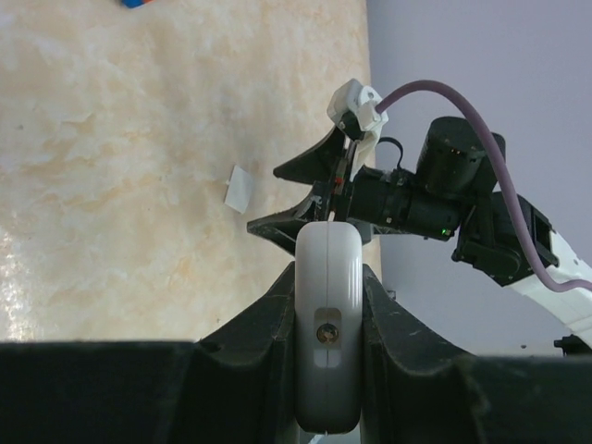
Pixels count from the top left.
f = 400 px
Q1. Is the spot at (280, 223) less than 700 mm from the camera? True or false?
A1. True

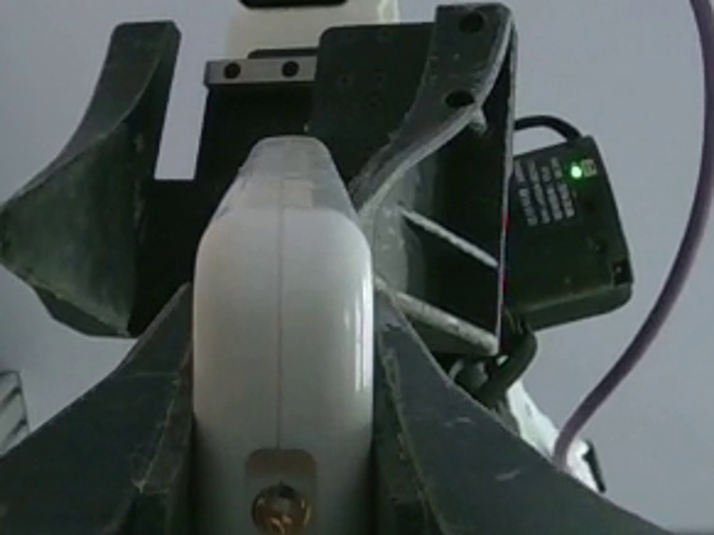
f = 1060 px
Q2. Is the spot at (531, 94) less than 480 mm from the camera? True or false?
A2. False

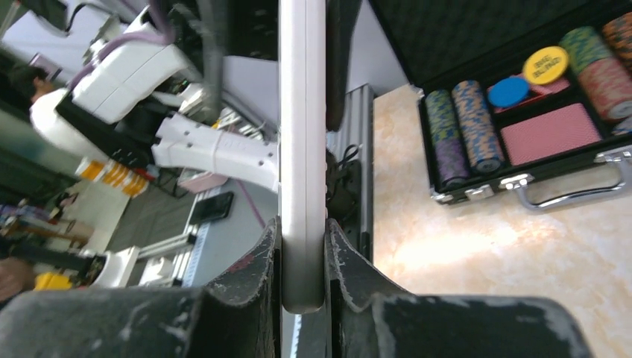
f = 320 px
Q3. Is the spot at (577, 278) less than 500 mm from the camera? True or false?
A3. True

